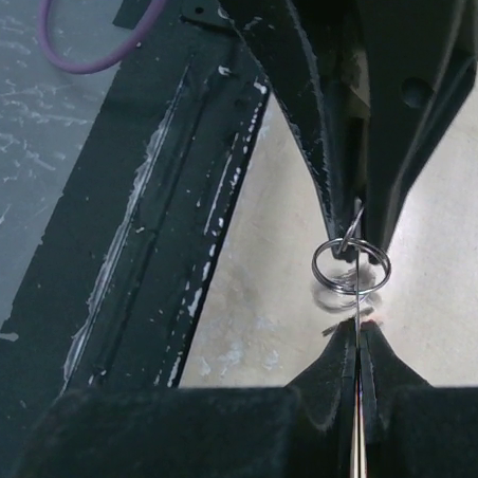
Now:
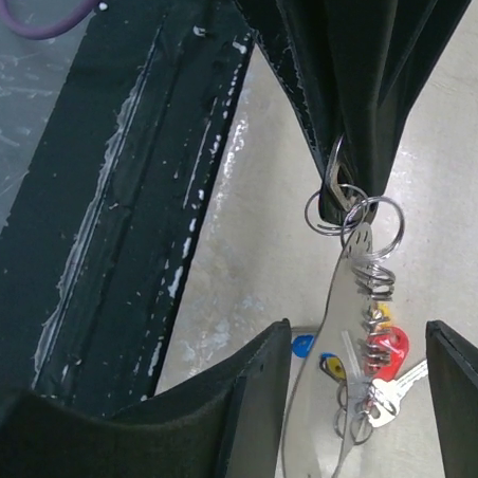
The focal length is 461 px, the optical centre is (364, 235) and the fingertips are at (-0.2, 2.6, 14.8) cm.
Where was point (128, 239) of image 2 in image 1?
[153, 261]
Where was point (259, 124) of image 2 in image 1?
[276, 159]
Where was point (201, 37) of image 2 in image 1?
[225, 76]
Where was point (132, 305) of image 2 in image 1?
[155, 322]
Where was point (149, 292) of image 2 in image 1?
[171, 310]
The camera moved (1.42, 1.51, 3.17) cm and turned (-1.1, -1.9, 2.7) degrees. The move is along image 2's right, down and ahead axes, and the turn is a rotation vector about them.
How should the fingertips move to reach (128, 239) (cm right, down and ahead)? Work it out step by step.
In image 1: (153, 261)
Lens distortion: small
Corrected for the turn = (153, 261) rotated by (1.1, 1.9, -2.7) degrees = (173, 261)
Shift in x = 173 − 128 = 45 px
Pixels from centre = 173 − 364 = -191 px
Depth = (focal length × move right − pixels from centre × move ahead) / shift = (461 × 1.42 − (-191) × 3.17) / 45 = (654.62 − (-605.47)) / 45 = 1260.09 / 45 = 28.0 cm
Right of the camera ≈ -14.5 cm
Down from the camera ≈ 0.2 cm
Offset = (right, down, depth) − fingertips = (-14.5, 0.2, 28.0) − (-0.2, 2.6, 14.8) = (-14.3, -2.4, 13.2) cm
Between the fingers? no
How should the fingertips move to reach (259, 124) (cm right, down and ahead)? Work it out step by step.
In image 1: (276, 159)
Lens distortion: small
Corrected for the turn = (276, 159) rotated by (1.1, 1.9, -2.7) degrees = (288, 154)
Shift in y = 154 − 124 = 30 px
Pixels from centre = 154 − 235 = -81 px
Depth = (focal length × move down − pixels from centre × move ahead) / shift = (461 × 1.51 − (-81) × 3.17) / 30 = (696.11 − (-256.77)) / 30 = 952.88 / 30 = 31.8 cm
Right of the camera = (x − centre x) × depth / focal length = (259 − 364) × 31.8 / 461 = -7.2 cm
Down from the camera = (y − centre y) × depth / focal length = (124 − 235) × 31.8 / 461 = -7.7 cm
Offset = (right, down, depth) − fingertips = (-7.2, -7.7, 31.8) − (-0.2, 2.6, 14.8) = (-7.0, -10.3, 17.0) cm
Between the fingers? no
